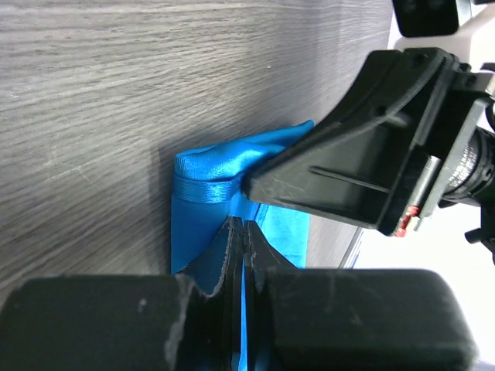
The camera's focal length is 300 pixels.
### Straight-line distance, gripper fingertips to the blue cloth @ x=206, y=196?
2.8 cm

